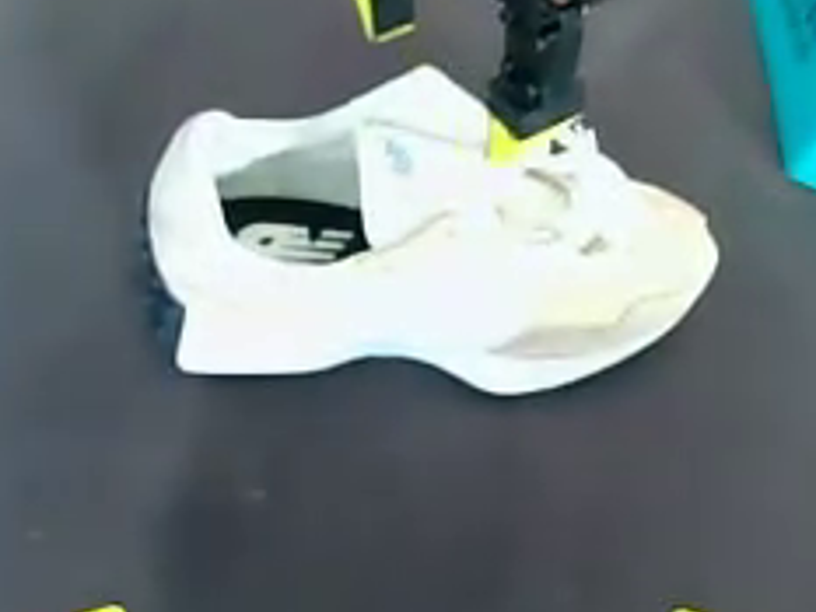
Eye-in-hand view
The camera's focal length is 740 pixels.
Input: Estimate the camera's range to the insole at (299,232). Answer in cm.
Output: approximately 34.5 cm
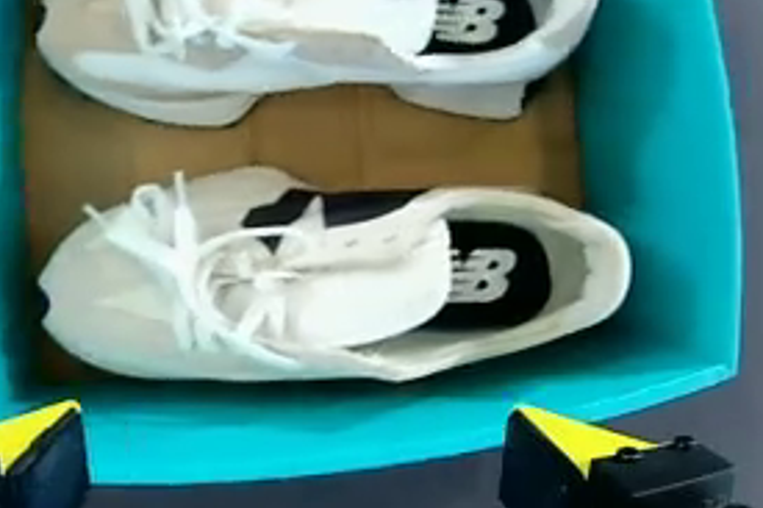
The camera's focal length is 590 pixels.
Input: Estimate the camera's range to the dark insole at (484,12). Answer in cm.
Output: approximately 29.6 cm
